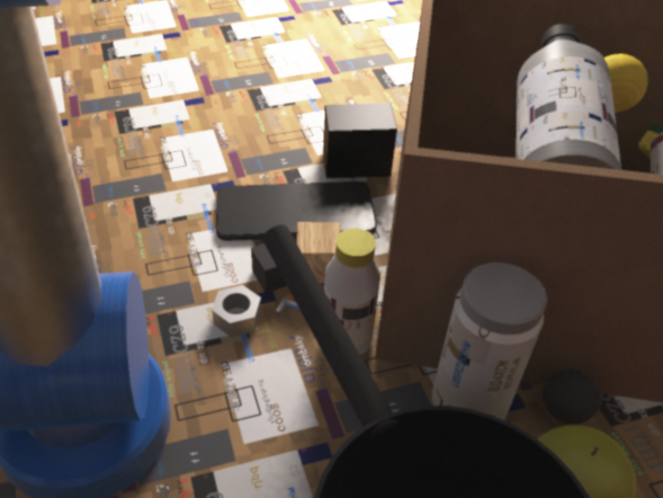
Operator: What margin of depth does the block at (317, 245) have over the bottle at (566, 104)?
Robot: around 150 mm
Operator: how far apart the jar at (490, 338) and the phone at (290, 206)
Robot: around 307 mm
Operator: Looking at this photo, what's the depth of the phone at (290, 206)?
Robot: around 748 mm
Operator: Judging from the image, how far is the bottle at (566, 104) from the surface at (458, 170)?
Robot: around 101 mm
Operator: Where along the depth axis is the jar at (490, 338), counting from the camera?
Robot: around 498 mm
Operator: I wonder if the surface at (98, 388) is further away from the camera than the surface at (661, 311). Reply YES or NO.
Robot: NO
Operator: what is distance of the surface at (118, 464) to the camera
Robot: around 512 mm
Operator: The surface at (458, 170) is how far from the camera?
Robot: around 476 mm
